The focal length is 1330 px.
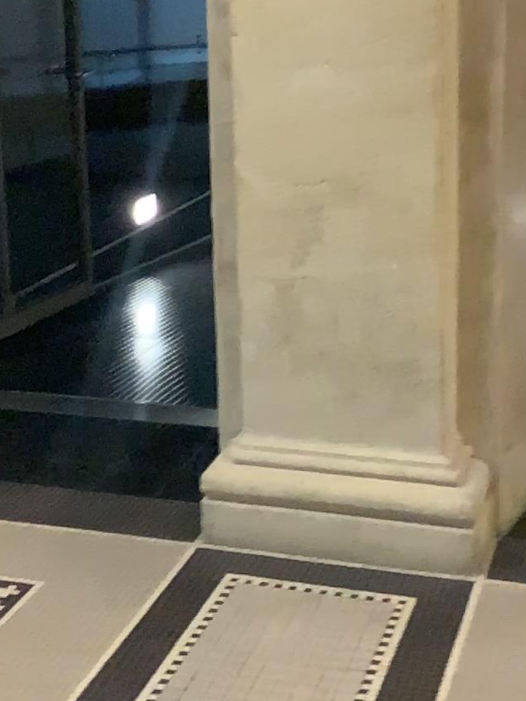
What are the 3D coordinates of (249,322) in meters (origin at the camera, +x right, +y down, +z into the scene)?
(-0.03, -0.07, 3.48)

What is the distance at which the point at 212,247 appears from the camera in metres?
3.52

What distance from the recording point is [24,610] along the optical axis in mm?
3225

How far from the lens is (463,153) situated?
3252mm

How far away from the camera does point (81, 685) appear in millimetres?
2898

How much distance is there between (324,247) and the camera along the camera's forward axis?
3.36m

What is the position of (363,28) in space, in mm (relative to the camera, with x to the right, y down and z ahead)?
(243, -777, 3165)

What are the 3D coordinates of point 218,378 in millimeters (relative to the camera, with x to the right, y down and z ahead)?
(-118, 73, 3579)

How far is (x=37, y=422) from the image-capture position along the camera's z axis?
14.6 feet

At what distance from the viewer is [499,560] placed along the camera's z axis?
11.2 feet

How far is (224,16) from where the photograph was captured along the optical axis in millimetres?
3279

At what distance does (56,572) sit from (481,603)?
1046 mm

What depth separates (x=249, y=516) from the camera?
11.6 feet
